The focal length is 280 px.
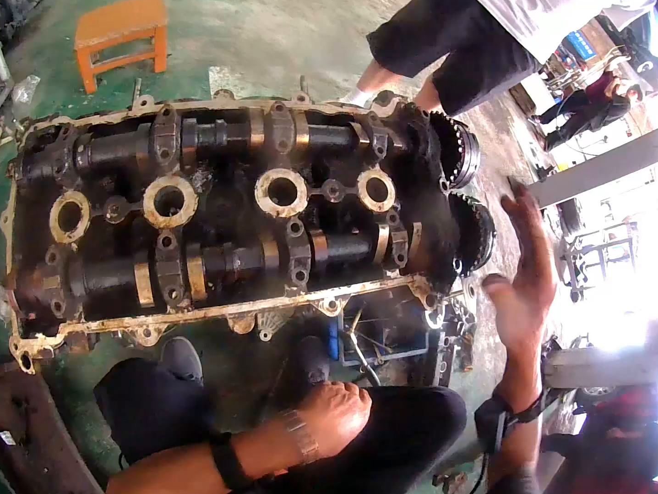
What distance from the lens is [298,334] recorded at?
70.2cm

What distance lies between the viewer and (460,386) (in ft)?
3.172

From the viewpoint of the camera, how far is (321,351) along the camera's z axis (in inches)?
28.78

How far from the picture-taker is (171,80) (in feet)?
2.309

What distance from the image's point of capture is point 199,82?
755mm

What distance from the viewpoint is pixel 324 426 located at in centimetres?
24.4

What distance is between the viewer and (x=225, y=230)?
212 mm

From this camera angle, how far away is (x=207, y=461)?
0.648ft

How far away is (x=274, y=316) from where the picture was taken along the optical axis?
67.8cm
